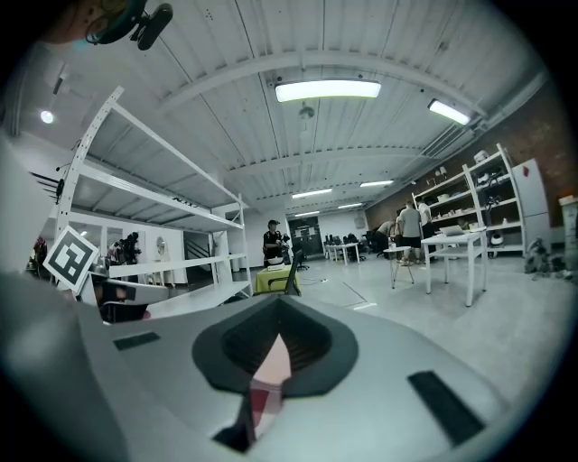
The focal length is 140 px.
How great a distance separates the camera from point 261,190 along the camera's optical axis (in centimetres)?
418.5

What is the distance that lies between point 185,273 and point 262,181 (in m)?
3.371

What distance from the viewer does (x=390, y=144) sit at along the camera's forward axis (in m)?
2.329

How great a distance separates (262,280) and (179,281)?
2.856m

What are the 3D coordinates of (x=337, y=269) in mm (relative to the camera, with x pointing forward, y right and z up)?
(4158, 1835, -1263)

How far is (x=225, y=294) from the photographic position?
1.349m

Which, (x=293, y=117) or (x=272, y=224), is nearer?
(x=293, y=117)

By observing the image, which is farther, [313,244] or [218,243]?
[313,244]

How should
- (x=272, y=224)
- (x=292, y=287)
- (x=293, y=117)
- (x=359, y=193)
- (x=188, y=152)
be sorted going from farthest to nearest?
(x=359, y=193), (x=272, y=224), (x=188, y=152), (x=293, y=117), (x=292, y=287)

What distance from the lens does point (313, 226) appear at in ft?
17.943

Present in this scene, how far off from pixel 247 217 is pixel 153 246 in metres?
3.529

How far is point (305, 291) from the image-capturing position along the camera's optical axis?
9.187 ft

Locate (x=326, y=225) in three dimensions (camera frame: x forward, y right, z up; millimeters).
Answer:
(5367, 1850, 225)

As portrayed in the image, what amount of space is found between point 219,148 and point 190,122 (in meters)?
0.724

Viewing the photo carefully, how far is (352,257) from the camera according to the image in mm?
4983

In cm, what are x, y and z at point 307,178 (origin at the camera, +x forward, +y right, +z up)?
(374.4, 76.6, 151.7)

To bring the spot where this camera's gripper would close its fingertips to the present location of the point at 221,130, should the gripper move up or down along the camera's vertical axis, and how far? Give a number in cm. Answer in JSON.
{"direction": "up", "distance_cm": 161.1}

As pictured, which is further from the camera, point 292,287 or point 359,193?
point 359,193

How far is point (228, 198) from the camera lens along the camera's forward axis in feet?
6.252

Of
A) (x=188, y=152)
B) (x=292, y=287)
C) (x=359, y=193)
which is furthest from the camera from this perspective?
(x=359, y=193)

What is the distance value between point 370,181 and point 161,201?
15.864 feet

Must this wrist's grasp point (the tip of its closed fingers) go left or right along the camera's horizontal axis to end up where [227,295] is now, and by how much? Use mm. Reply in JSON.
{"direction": "left", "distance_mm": 560}

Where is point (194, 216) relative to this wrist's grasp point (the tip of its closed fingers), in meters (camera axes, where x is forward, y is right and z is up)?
(1.005, -0.773, 0.185)

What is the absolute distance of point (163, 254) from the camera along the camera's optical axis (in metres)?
3.343

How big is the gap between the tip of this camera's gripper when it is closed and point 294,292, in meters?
1.509

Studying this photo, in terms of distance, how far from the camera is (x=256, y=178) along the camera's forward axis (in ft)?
11.129

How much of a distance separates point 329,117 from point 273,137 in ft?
3.250
